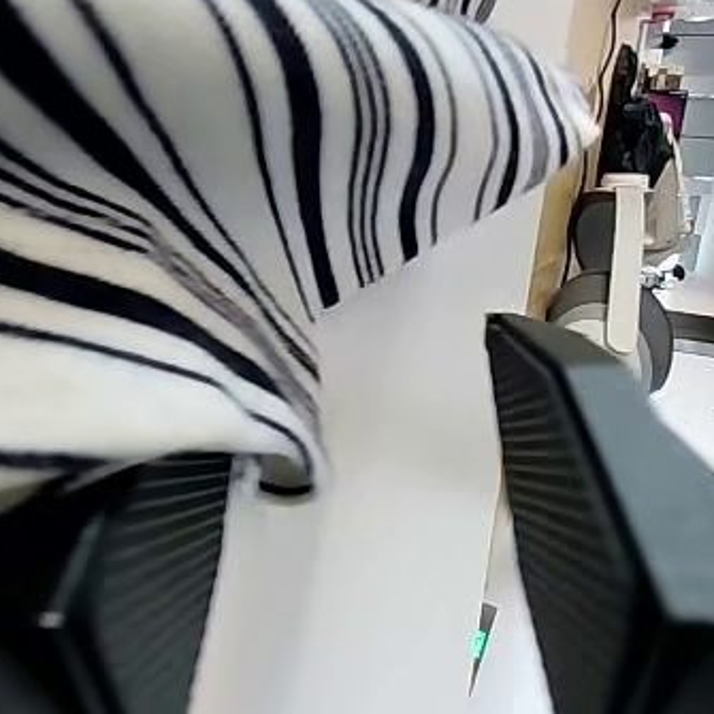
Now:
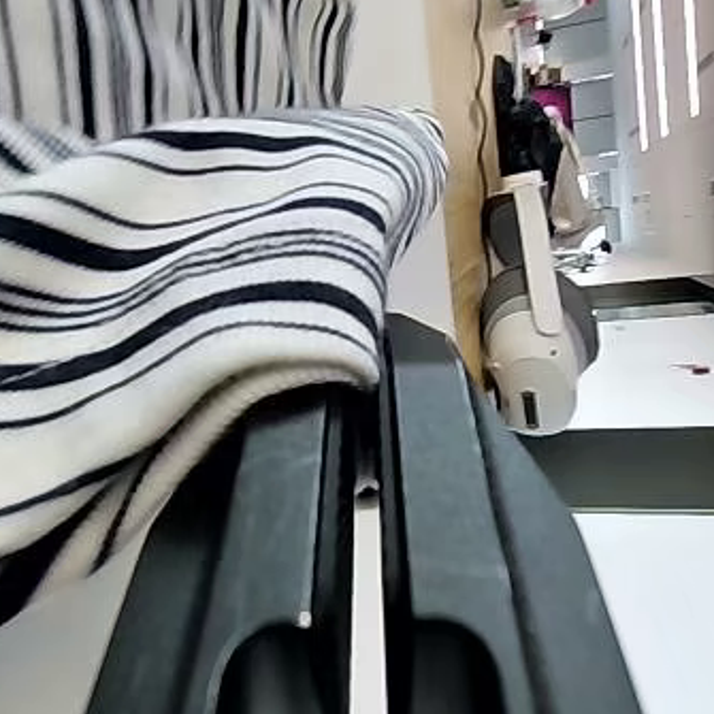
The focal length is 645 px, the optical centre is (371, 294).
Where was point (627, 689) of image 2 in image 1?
on the gripper
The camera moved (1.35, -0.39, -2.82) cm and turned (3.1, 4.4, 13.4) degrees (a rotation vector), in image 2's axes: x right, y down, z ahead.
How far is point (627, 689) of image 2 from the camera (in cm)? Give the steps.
In image 1: it moves with the camera, so can't triangulate
Estimated depth ≈ 5.2 cm
